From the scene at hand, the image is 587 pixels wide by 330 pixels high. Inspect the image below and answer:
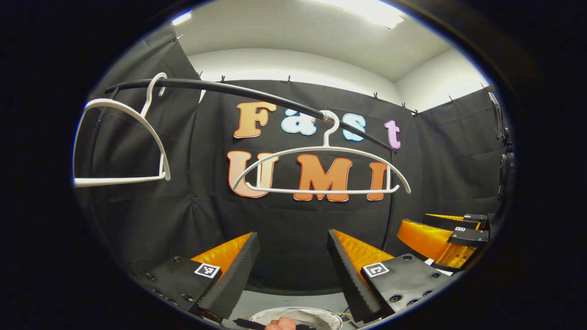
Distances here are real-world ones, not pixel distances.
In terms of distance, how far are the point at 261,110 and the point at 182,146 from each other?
57.4 centimetres

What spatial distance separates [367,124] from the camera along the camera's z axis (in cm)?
96.1

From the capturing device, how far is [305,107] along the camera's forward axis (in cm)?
26.6

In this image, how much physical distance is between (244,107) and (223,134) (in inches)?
9.64

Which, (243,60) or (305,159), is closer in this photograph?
(305,159)

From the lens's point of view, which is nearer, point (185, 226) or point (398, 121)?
point (185, 226)

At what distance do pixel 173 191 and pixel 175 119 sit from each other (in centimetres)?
47.5

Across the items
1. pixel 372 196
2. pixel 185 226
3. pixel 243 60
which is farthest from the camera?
pixel 243 60

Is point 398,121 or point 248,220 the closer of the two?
point 248,220

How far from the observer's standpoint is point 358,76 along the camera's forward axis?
139.2 centimetres

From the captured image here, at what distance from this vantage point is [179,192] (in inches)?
25.66

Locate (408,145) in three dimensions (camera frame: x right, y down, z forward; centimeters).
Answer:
(93.6, -18.8, 92.6)

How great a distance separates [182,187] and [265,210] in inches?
20.86

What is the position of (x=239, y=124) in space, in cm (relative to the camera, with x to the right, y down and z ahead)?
(-34.9, -29.4, 87.1)

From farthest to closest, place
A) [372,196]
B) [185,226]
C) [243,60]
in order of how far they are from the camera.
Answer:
[243,60]
[372,196]
[185,226]

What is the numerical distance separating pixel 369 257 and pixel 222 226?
931 mm

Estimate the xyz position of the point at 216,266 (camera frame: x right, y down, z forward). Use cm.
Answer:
(-5.8, 8.6, 7.2)

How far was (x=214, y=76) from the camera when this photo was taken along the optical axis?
934 millimetres

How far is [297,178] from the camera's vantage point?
84.3 cm

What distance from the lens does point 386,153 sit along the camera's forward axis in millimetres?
884

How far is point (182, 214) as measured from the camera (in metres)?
0.621

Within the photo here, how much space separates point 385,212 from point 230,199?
97.7cm

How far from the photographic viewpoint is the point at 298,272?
2.371 ft
